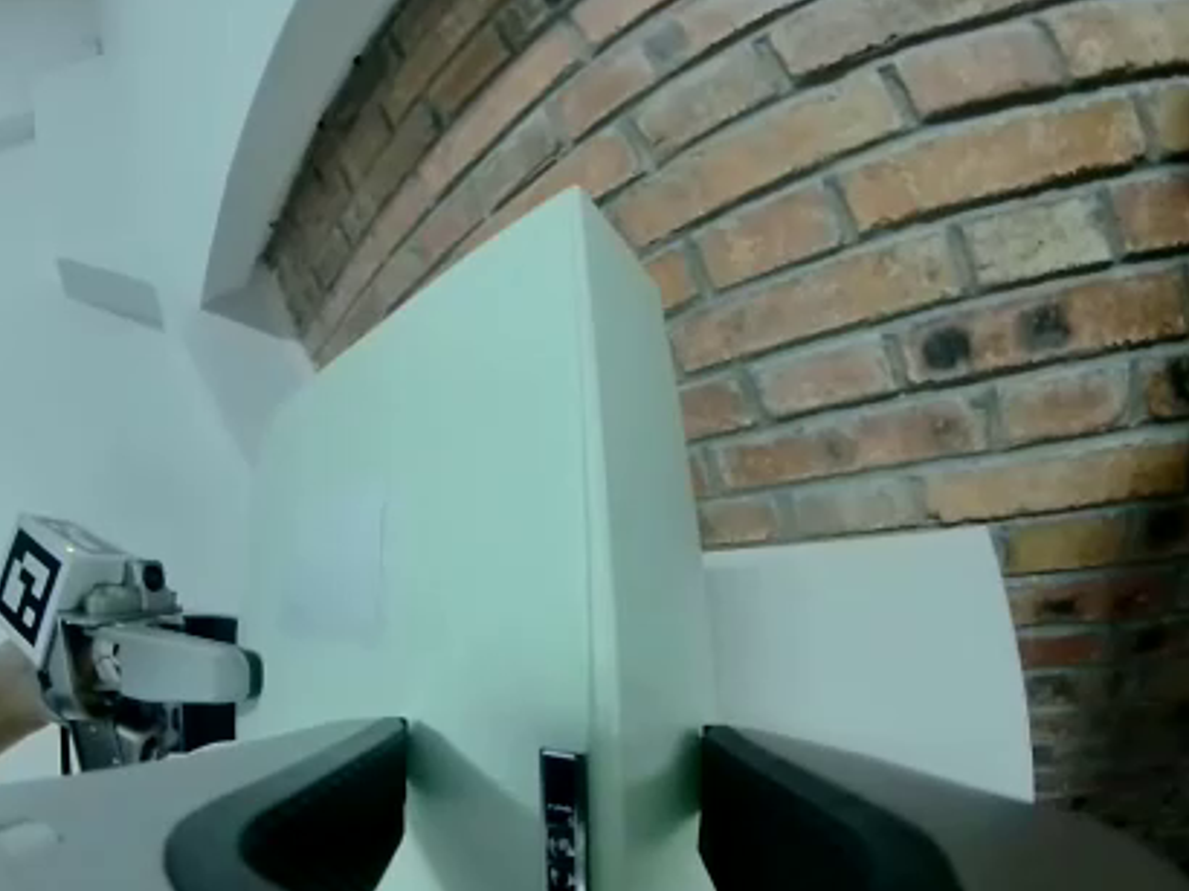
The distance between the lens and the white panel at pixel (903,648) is 24 cm.
